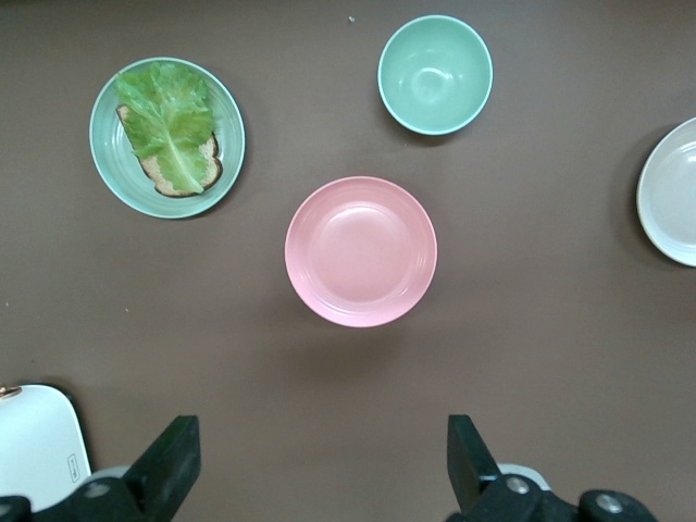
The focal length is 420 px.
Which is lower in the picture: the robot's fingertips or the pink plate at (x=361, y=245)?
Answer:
The robot's fingertips.
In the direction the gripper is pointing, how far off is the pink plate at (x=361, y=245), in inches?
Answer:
16.0 inches.
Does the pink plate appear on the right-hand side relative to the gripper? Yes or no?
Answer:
Yes.
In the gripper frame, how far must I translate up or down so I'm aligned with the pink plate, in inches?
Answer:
2.1 inches up.
